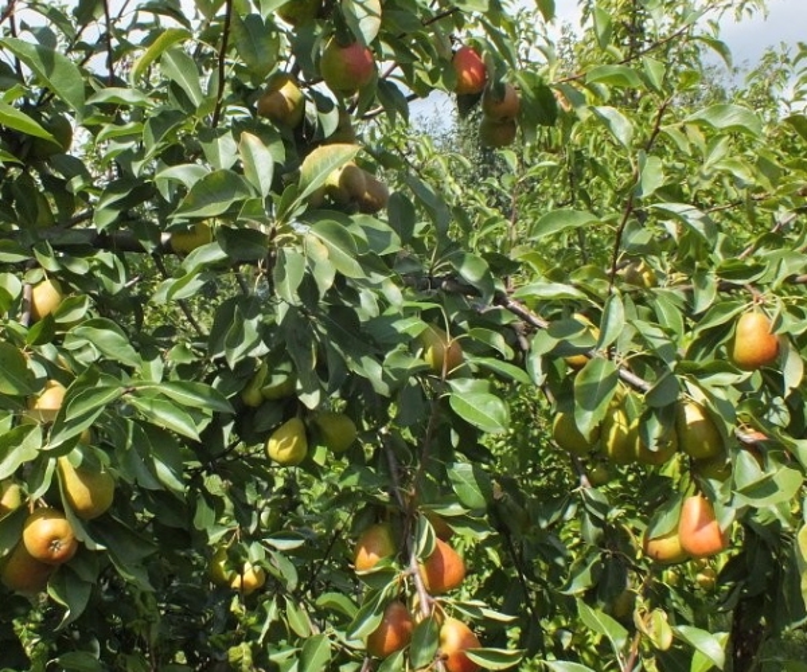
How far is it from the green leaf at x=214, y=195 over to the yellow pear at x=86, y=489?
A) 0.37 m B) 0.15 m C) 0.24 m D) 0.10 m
A

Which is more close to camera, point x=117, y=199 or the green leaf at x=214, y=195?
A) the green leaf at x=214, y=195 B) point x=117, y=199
A

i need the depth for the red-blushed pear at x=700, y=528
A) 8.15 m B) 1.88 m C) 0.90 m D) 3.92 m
B

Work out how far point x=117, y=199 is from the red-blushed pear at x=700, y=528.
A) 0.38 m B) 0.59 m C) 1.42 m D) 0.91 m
D

